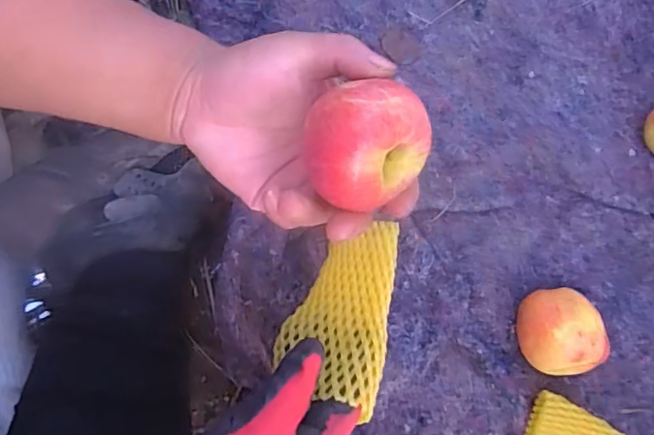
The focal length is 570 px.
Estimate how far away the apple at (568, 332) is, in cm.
47.7
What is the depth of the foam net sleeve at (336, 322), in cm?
42.8
